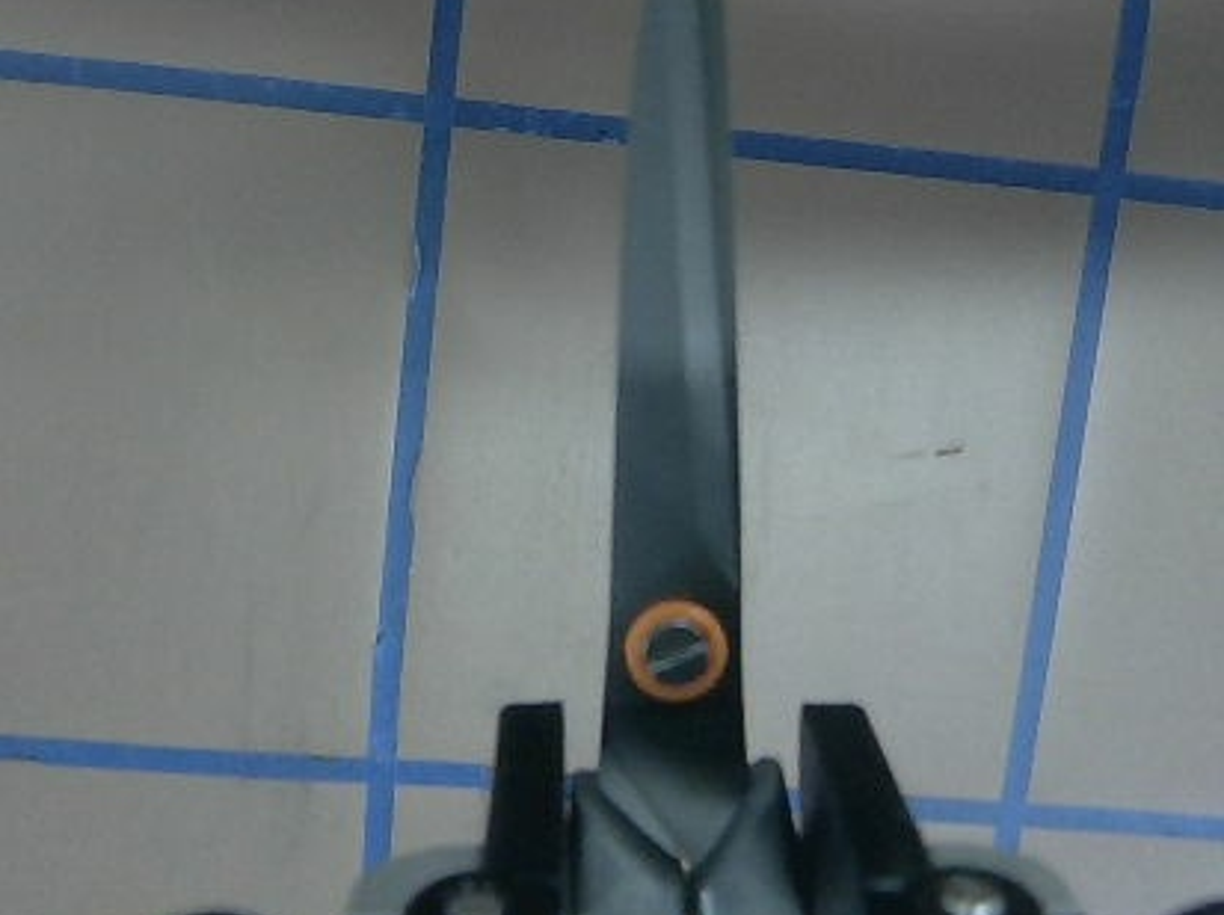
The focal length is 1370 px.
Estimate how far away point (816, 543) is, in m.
0.501
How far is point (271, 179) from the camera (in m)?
0.471
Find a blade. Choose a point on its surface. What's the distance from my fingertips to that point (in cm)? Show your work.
Where the fingertips would meet: at (680, 790), depth ≈ 16.0 cm
Blade: at (668, 753), depth ≈ 14.6 cm
Forward = object depth − fingertip depth = 14.6 − 16.0 = -1.4 cm
Right of the fingertips ≈ -0.2 cm
Down from the fingertips ≈ -0.9 cm
Straight-line distance = √(forward² + right² + down²) = √((-1.4)² + (-0.2)² + (-0.9)²) = 1.7 cm
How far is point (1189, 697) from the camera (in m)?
0.520
